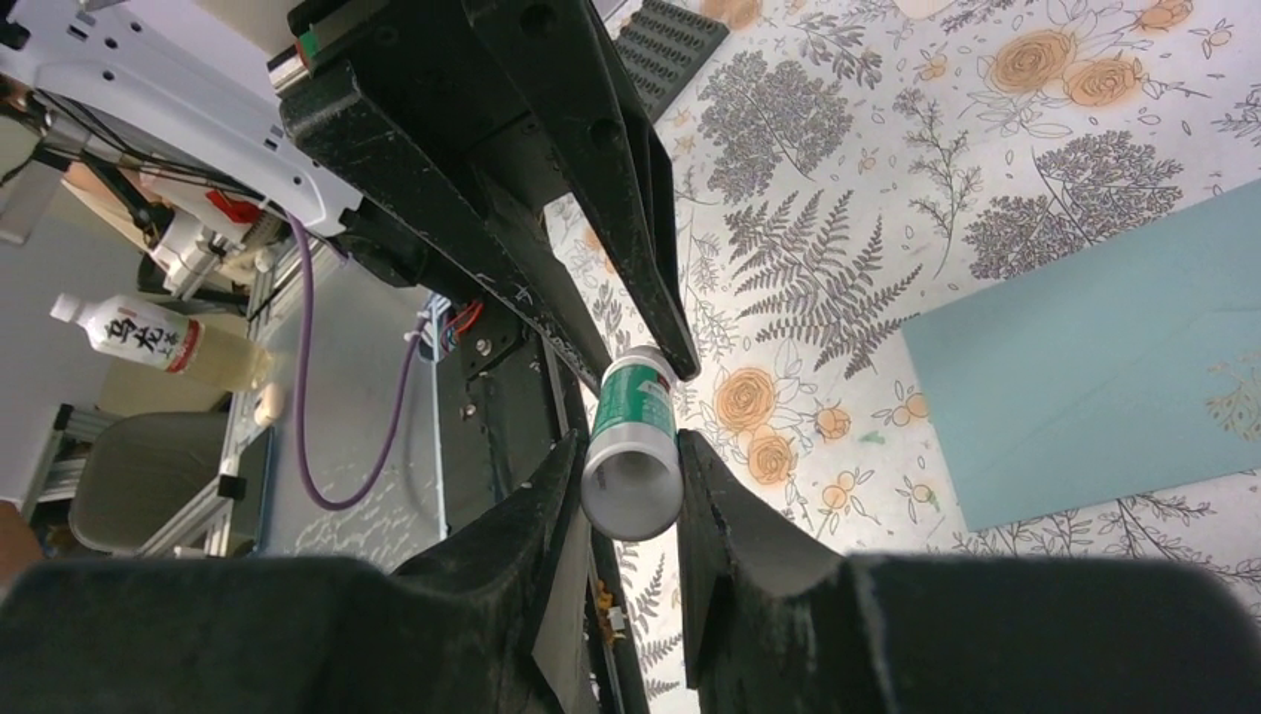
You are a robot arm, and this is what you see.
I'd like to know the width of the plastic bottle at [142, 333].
Approx. 72 mm.
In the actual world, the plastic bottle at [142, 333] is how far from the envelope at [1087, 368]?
Approx. 932 mm.
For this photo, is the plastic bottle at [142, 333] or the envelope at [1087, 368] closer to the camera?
The envelope.
